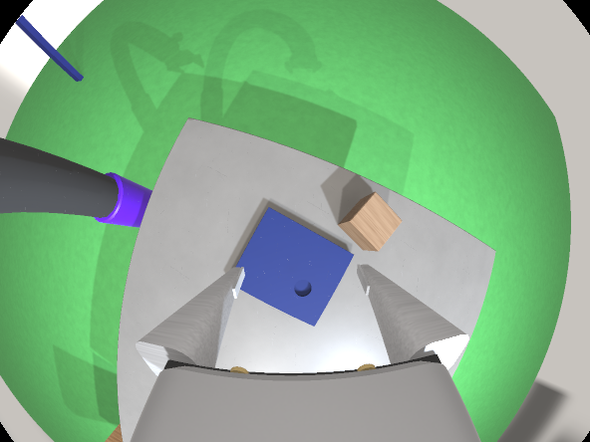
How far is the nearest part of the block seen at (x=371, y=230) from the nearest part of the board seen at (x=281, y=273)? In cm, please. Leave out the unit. 1.8
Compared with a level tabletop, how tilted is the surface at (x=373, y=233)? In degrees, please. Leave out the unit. 0
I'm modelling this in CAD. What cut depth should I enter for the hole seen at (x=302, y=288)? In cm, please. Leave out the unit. 0.7
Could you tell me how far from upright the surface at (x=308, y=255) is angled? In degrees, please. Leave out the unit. 90
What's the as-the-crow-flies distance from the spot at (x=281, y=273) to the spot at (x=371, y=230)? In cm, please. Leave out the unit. 13.5
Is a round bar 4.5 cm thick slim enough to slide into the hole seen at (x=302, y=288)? no
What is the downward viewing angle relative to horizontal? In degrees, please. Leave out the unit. 82
